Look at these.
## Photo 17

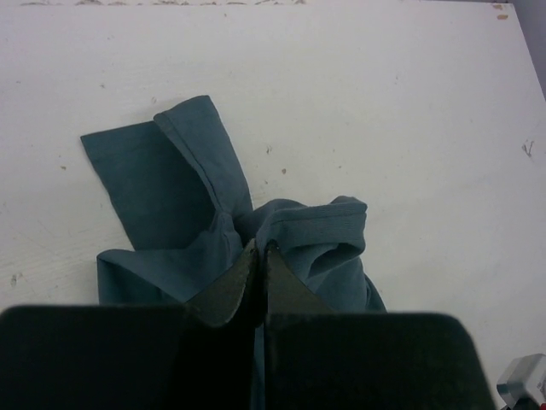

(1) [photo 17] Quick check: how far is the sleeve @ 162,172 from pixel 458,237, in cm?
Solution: 37.6 cm.
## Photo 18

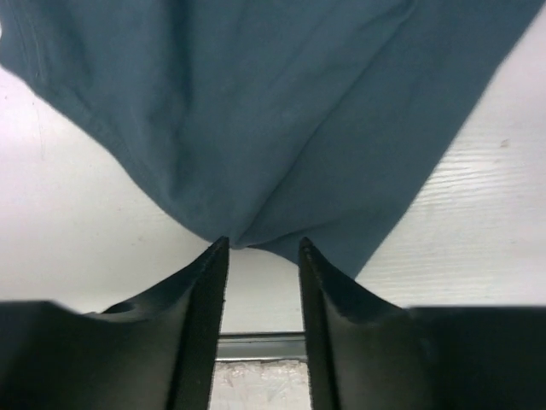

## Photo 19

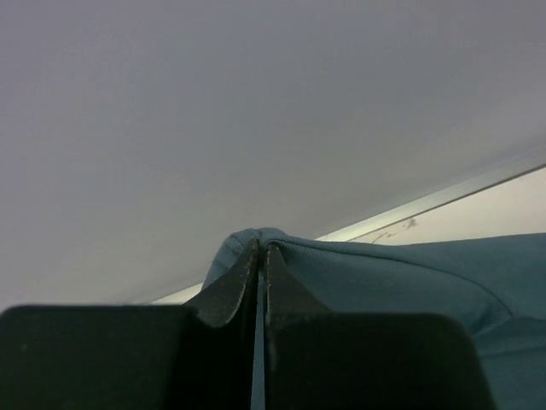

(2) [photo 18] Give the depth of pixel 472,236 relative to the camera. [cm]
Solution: 19.1 cm.
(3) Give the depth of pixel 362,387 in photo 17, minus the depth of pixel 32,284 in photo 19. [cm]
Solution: -29.5 cm.
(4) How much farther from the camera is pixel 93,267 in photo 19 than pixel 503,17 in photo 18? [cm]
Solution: 17.8 cm.
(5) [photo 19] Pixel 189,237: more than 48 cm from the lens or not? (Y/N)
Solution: N.
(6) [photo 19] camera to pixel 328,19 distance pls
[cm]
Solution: 21.2 cm.
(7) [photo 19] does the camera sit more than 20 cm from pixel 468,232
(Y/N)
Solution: Y.
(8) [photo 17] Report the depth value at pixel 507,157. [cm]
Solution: 50.5 cm.
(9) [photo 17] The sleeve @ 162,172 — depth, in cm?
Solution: 30.0 cm.
